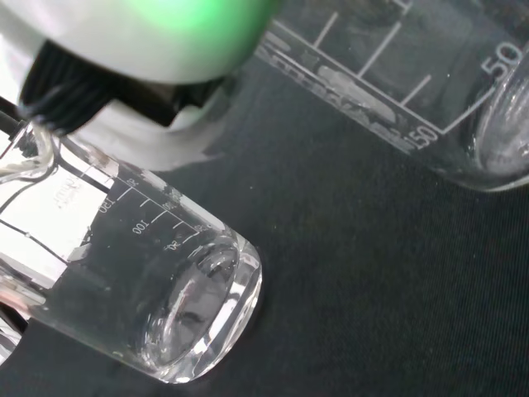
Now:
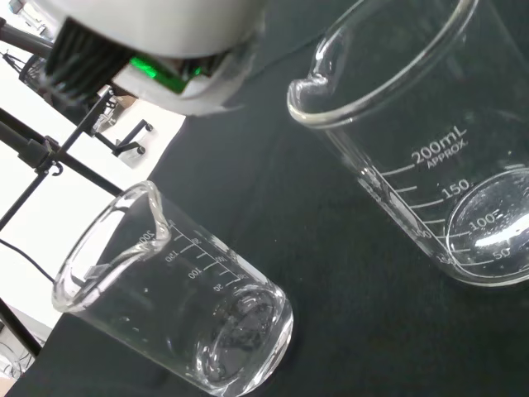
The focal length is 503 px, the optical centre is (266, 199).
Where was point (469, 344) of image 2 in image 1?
[495, 285]
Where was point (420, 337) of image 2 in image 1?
[422, 282]
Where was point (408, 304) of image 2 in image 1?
[406, 240]
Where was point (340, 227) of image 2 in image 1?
[325, 158]
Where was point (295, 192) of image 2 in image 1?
[277, 130]
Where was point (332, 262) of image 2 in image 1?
[313, 201]
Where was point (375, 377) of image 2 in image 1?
[359, 344]
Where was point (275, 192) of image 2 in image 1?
[256, 134]
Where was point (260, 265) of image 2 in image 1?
[232, 218]
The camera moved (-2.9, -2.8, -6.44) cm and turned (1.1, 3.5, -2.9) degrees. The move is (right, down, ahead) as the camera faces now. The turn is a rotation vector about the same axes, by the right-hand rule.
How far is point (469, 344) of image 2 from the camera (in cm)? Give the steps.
Same point in image 1: (495, 285)
Lens distortion: small
Without the rotation = (495, 285) rotated by (-1.1, -3.5, 2.9) degrees = (455, 303)
Disparity in y = 303 − 344 = -41 px
Pixels from centre = 303 − 199 = 104 px
Depth = (focal length × move down − pixels from centre × move ahead) / disparity = (503 × (-2.8) − 104 × (-6.44)) / (-41) = (-1408.4 − (-669.76)) / (-41) = -738.64 / (-41) = 18.0 cm
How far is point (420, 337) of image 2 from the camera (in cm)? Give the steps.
Same point in image 1: (422, 282)
Lens distortion: small
Without the rotation = (422, 282) rotated by (-1.1, -3.5, 2.9) degrees = (385, 297)
Disparity in y = 297 − 337 = -40 px
Pixels from centre = 297 − 199 = 98 px
Depth = (focal length × move down − pixels from centre × move ahead) / disparity = (503 × (-2.8) − 98 × (-6.44)) / (-40) = (-1408.4 − (-631.12)) / (-40) = -777.28 / (-40) = 19.4 cm
